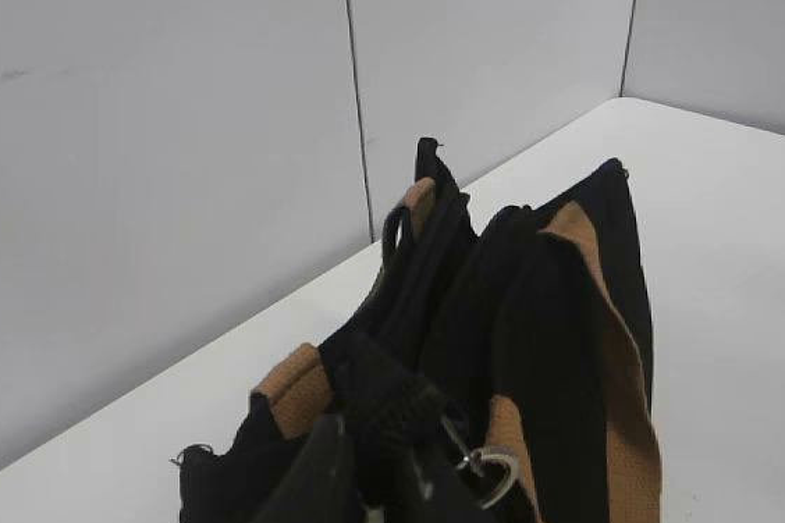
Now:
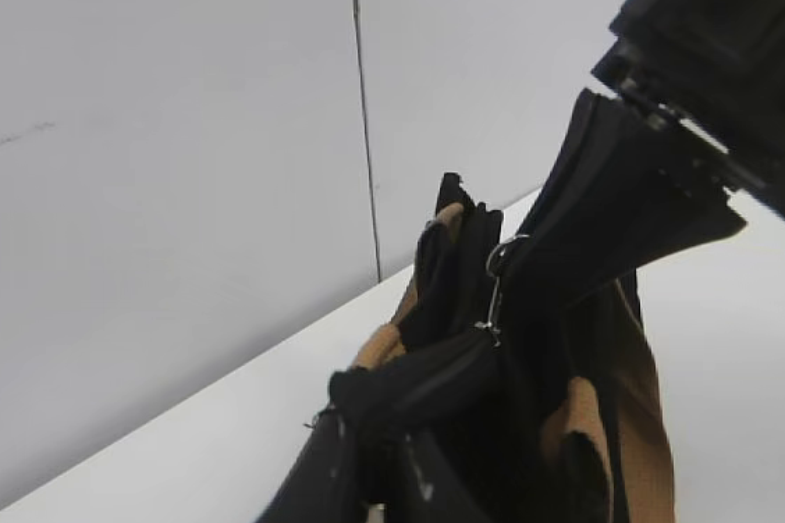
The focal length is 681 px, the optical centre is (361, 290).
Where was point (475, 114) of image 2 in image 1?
[468, 64]
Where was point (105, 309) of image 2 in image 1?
[86, 271]
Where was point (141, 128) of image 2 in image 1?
[117, 77]
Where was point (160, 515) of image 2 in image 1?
[151, 481]
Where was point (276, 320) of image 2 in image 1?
[266, 282]
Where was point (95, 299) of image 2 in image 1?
[75, 261]
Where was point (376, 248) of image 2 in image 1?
[368, 206]
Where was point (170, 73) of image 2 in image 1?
[146, 16]
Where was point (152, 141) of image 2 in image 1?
[129, 91]
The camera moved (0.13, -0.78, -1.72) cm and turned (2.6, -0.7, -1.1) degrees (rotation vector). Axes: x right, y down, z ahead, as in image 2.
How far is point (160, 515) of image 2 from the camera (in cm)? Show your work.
Same point in image 1: (151, 481)
Lens distortion: small
Without the rotation = (151, 481) rotated by (-2.6, 0.7, 1.1) degrees = (153, 510)
Disparity in x = 153 - 160 = -7 px, too small to triangulate
Estimated depth ≈ 41.8 cm
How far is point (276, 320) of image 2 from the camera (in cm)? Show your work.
Same point in image 1: (266, 282)
Lens distortion: small
Without the rotation = (266, 282) rotated by (-2.6, 0.7, 1.1) degrees = (274, 311)
Disparity in y = 311 - 320 = -9 px, too small to triangulate
Estimated depth ≈ 57.0 cm
